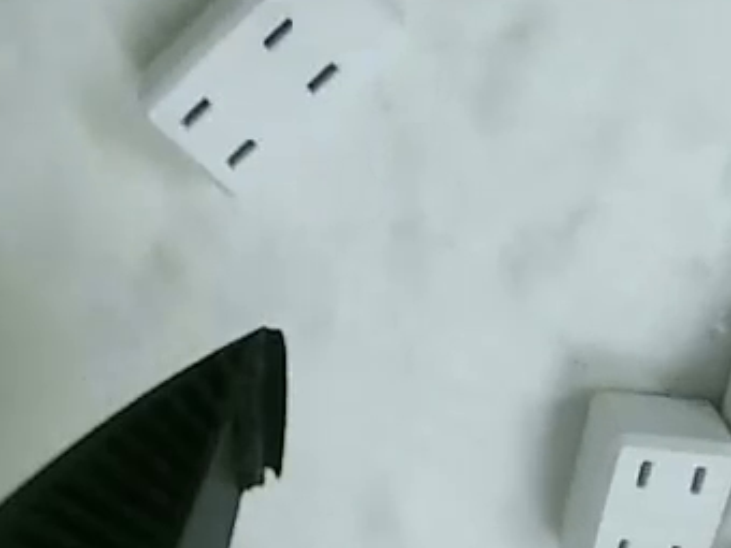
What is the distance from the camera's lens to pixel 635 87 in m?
0.207

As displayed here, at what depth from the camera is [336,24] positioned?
197 millimetres

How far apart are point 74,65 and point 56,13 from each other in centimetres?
1.1

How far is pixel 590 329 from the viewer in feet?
0.740

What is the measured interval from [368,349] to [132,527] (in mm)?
134

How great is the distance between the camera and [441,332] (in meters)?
0.226

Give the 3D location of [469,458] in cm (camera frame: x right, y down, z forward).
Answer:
(2.5, 4.5, 23.7)

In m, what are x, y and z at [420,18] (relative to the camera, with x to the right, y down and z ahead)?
(0.011, -0.054, 0.201)

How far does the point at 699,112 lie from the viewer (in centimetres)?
20.9

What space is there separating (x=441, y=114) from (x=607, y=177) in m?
0.039

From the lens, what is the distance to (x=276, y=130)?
0.666ft

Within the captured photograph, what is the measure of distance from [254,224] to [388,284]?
0.033 meters

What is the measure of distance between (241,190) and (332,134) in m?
0.023

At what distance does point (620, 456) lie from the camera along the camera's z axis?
21.8 cm

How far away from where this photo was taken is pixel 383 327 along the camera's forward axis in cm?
22.5

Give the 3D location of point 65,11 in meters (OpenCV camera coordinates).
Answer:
(-0.063, -0.055, 0.201)

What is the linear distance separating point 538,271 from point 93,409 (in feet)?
0.362

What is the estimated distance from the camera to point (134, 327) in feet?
0.739
